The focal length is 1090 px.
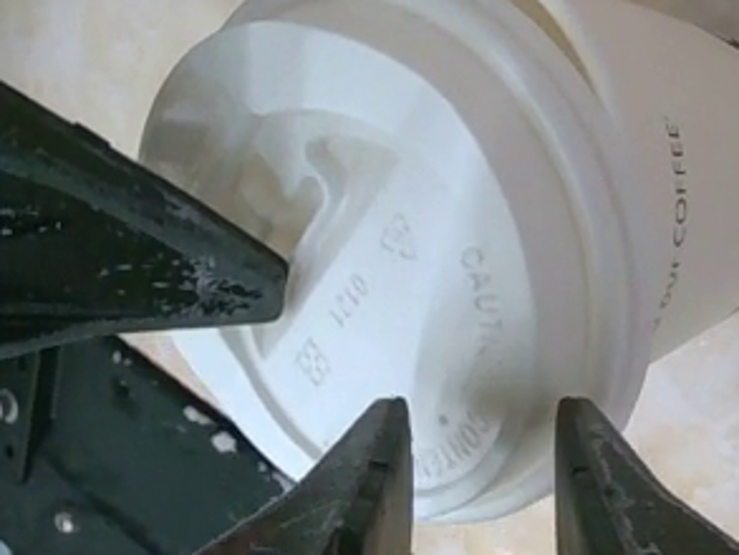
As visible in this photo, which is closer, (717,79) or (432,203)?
(432,203)

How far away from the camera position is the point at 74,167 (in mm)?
145

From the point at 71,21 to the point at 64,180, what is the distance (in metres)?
0.293

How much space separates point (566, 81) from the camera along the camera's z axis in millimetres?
142

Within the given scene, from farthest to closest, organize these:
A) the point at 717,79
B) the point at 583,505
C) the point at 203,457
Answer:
the point at 203,457 > the point at 717,79 > the point at 583,505

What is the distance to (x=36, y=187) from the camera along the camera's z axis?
149mm

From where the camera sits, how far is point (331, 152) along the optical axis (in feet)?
0.501

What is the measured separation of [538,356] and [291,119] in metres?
0.048

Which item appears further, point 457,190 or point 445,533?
point 445,533

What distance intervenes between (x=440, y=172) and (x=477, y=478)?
0.043m

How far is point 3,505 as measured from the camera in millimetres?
481

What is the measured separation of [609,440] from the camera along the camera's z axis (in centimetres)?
12.1

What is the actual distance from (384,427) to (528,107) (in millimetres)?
45

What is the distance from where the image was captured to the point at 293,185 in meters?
0.159

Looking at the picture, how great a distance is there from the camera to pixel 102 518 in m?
0.432

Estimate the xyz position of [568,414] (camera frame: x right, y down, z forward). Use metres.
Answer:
(0.025, 0.017, 0.133)

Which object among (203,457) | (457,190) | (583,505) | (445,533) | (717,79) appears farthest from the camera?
(203,457)

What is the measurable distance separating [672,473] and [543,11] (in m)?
0.153

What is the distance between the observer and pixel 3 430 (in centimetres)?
46.8

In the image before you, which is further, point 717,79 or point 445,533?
point 445,533

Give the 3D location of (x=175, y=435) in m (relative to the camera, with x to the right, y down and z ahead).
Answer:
(-0.067, 0.056, 0.401)

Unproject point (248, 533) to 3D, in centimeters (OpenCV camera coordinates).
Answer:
(-1.0, 2.2, 9.8)

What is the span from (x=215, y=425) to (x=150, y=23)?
5.50 inches
